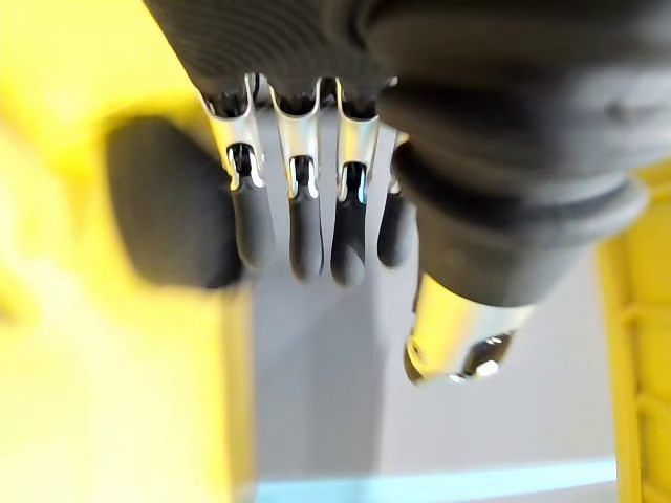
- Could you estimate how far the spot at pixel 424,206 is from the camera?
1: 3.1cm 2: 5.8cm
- 2: 5.8cm
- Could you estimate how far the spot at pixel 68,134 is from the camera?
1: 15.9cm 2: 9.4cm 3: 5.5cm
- 1: 15.9cm
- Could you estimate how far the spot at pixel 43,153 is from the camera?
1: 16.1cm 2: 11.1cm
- 1: 16.1cm
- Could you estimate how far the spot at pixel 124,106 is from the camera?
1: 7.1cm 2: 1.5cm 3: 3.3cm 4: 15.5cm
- 4: 15.5cm
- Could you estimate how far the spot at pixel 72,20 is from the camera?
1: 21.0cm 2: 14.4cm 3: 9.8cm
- 2: 14.4cm
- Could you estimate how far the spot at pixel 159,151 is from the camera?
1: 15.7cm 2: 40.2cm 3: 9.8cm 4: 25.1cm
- 1: 15.7cm
